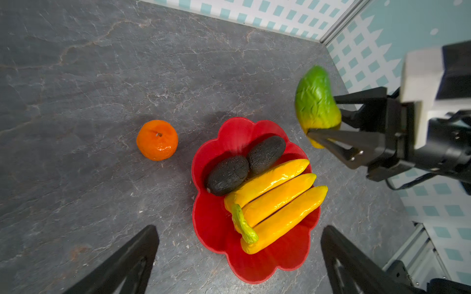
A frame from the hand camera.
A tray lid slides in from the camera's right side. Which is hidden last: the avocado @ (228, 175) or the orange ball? the orange ball
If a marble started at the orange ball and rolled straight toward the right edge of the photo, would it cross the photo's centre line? yes
